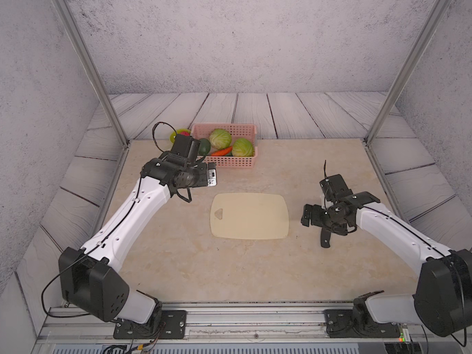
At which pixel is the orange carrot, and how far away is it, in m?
(222, 151), 1.153 m
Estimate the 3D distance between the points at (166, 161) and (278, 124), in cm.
71.6
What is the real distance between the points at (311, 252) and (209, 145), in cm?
60.5
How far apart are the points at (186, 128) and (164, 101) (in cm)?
16.4
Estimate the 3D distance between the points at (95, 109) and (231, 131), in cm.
58.0
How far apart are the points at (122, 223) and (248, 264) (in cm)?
53.0
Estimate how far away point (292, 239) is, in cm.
91.5
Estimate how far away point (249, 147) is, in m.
1.111
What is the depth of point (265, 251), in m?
0.886
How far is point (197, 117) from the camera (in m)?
1.175
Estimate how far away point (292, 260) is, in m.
0.872
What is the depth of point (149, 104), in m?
1.119
